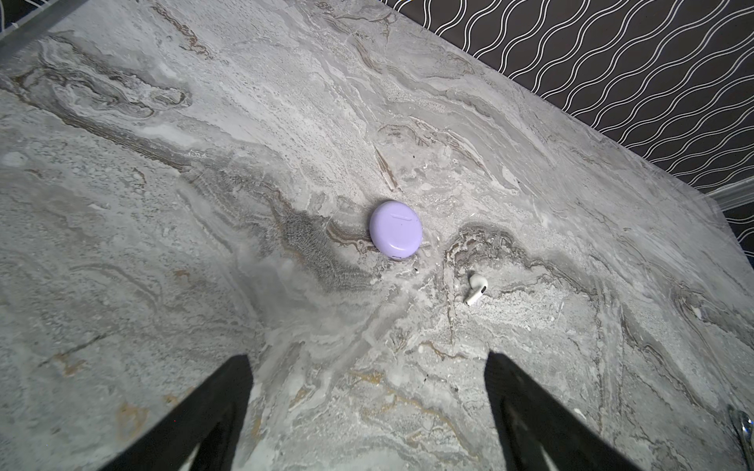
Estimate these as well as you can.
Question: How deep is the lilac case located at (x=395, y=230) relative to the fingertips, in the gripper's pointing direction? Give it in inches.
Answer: About 5.5 in, forward only.

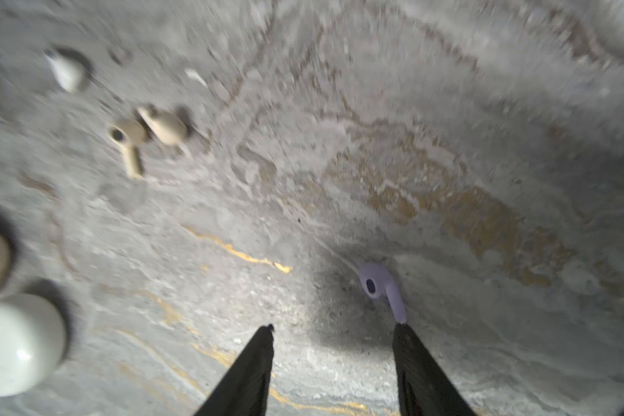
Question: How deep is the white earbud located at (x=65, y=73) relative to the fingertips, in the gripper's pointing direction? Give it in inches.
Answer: About 3.8 in, forward only.

